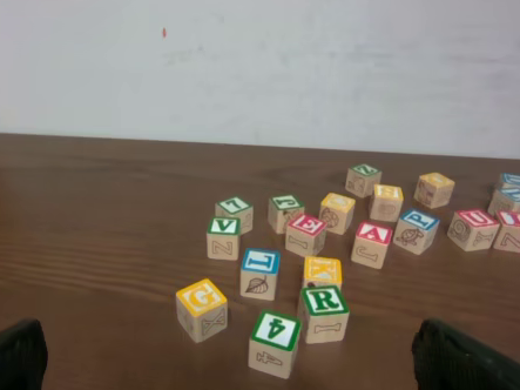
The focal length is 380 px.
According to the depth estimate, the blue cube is 37.4 cm from the camera.
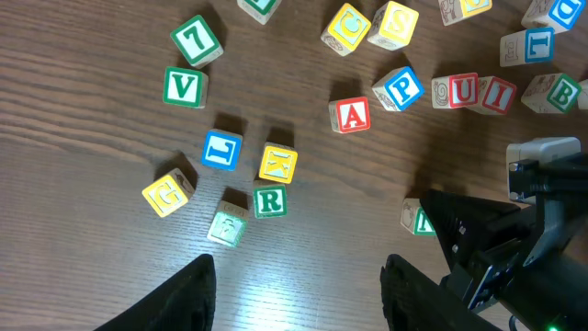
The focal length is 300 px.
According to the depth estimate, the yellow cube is 27.1 cm from the camera.
